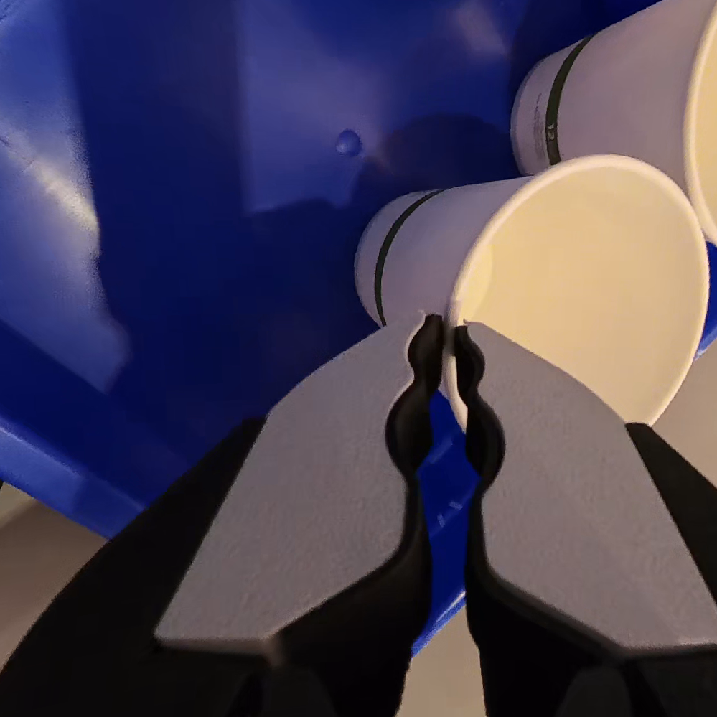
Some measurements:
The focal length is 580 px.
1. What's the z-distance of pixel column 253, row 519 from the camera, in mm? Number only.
79
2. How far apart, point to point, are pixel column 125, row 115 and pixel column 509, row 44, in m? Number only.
0.146
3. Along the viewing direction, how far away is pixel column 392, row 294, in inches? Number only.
7.3
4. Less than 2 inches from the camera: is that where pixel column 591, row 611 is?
No.
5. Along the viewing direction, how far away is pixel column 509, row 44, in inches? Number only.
9.1
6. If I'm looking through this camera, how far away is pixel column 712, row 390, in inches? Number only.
13.2
